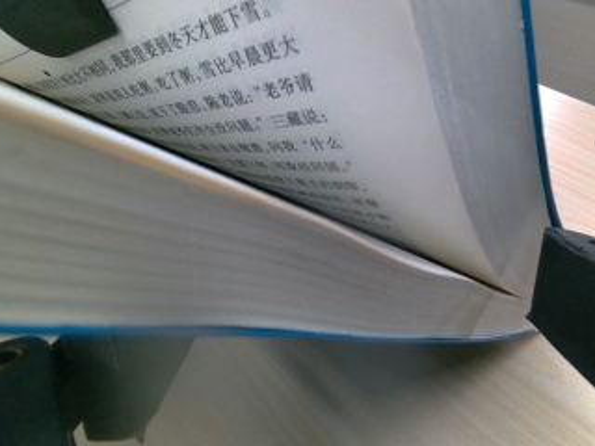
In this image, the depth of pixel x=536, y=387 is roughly 17.5 centimetres.
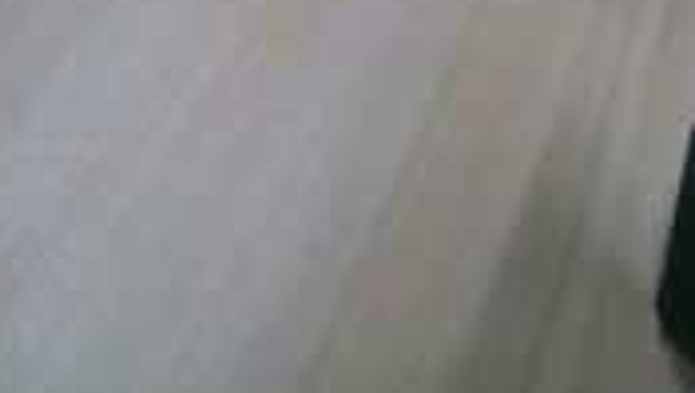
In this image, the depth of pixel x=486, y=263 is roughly 10.7 centimetres.
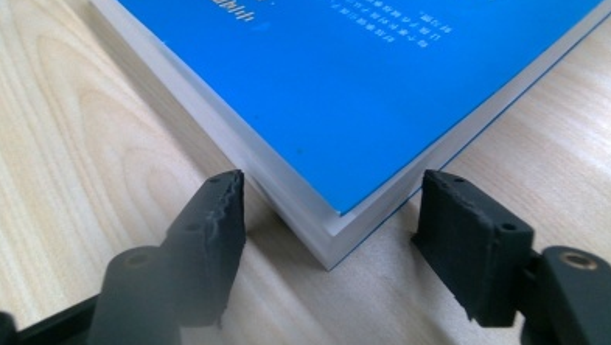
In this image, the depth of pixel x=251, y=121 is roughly 7.7 centimetres.
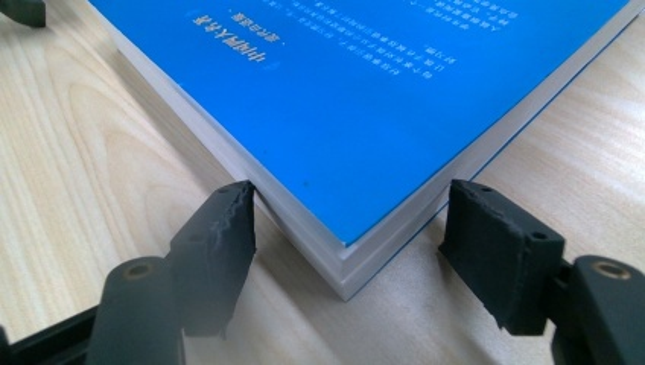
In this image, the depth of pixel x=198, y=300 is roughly 6.6 centimetres.
